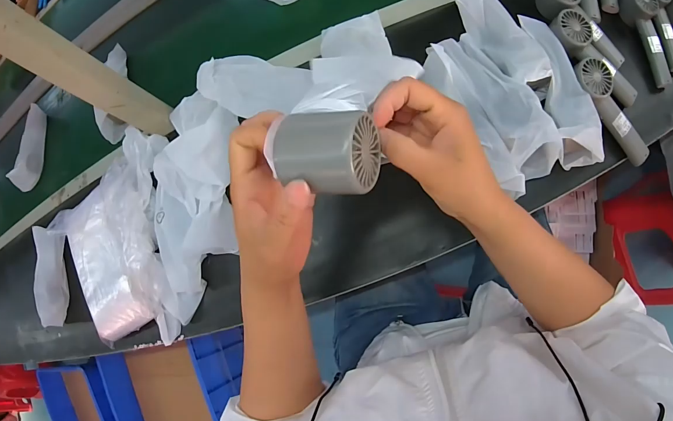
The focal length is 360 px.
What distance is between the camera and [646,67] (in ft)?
1.169

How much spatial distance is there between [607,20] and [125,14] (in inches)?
36.18

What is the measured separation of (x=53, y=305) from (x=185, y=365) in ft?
2.137

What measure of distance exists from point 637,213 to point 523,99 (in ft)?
2.717

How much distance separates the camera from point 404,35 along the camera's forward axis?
0.413m

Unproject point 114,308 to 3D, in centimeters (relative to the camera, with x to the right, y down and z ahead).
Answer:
(-33.3, 15.9, 45.5)

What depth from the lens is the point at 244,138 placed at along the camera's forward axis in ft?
0.819

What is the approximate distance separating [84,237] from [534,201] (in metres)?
0.659

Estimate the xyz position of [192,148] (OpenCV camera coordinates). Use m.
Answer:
(-0.191, -0.078, 0.442)

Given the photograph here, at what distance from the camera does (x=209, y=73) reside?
0.456 meters

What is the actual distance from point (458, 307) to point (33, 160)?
86.0 cm

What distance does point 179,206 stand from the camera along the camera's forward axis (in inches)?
18.54

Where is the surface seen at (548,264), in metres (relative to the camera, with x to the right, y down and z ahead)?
(0.184, 0.052, 0.273)

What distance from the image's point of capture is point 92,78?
0.320 meters

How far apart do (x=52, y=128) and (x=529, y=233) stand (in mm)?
897

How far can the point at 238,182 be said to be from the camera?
257mm

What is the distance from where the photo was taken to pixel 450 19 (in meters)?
0.418

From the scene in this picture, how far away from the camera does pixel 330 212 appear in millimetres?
486
